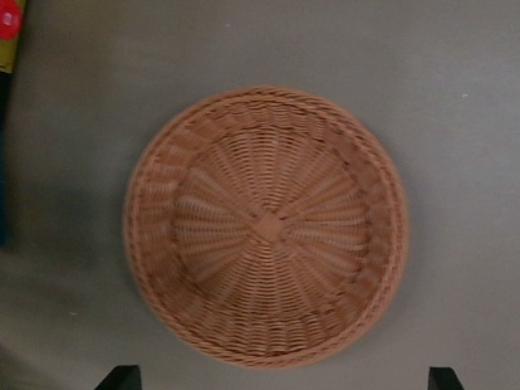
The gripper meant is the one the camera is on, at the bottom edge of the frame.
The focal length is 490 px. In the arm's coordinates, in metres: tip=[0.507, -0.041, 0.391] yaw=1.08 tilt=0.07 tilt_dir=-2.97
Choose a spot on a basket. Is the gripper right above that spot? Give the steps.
Basket: at (266, 225)
Spot straight below the gripper: (326, 226)
Error right in the image ≈ -0.066 m
Error up in the image ≈ 0.001 m
Image right, in the arm's axes = (cos(yaw), sin(yaw)) = (cos(1.08), sin(1.08)) = (0.471, 0.882)
Image up, in the arm's axes = (-sin(yaw), cos(yaw)) = (-0.882, 0.471)
Move = error right · image right + error up · image up = -0.066 · (0.471, 0.882) + 0.001 · (-0.882, 0.471) = (-0.032, -0.058) m
New position = tip + move = (0.507, -0.041) + (-0.032, -0.058) = (0.475, -0.099) m
Distance to move = √((-0.032)² + (-0.058)²) = 0.066 m
Lined up (within 0.02 m)? 0.066 ≥ 0.02, so no
